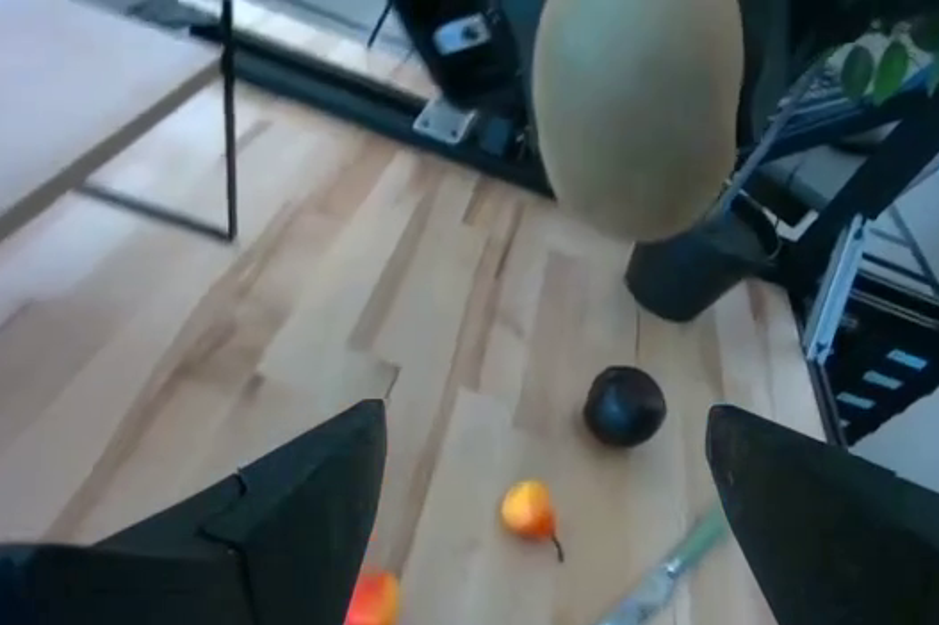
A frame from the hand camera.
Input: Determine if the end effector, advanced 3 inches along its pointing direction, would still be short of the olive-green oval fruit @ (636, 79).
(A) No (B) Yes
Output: (A)
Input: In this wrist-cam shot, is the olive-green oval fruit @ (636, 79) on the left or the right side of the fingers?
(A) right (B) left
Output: (A)
